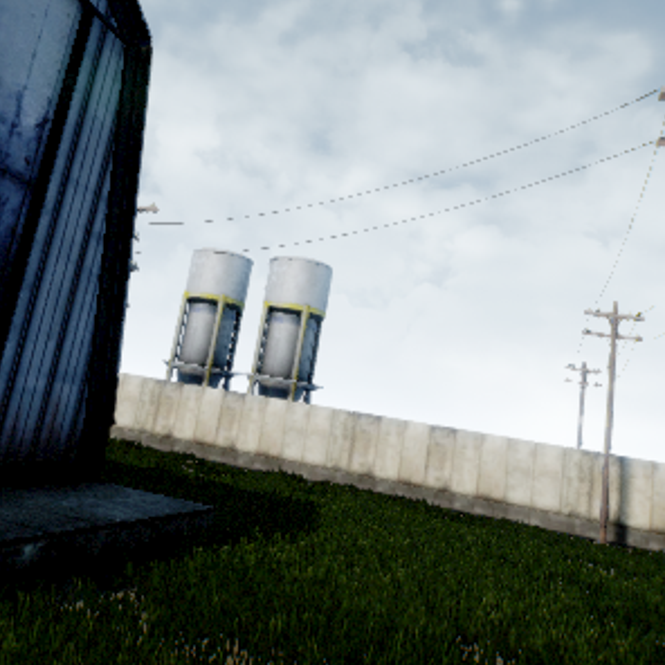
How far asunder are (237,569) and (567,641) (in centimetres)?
546

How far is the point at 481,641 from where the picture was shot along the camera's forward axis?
11.6 m

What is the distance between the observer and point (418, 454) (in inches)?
1413

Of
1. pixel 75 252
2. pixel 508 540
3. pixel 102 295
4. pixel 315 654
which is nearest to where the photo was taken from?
pixel 315 654

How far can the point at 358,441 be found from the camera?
121 feet

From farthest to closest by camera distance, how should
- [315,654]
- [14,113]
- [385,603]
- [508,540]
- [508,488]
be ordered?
[508,488]
[508,540]
[14,113]
[385,603]
[315,654]

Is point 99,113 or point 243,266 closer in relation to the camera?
point 99,113

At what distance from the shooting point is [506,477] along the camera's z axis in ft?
114

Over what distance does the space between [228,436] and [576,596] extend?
24.5 m

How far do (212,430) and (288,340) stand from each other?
341 inches

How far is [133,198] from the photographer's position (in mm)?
17733

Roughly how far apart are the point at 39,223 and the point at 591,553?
21.1m

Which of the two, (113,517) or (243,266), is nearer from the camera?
(113,517)

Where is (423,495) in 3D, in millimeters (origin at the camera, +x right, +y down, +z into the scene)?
(4157, 7367, 35535)

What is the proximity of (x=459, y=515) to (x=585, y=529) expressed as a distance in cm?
543

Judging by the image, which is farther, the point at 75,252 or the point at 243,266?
the point at 243,266

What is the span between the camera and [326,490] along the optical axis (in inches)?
1293

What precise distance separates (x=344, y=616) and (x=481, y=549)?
9.90m

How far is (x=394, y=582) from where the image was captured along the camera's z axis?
14676mm

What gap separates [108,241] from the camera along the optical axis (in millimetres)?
17389

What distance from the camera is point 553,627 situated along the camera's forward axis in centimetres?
1293

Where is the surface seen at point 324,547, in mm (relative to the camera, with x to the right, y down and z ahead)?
(-235, 4564, 16634)

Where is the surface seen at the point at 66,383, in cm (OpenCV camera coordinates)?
(-627, 108, 1689)
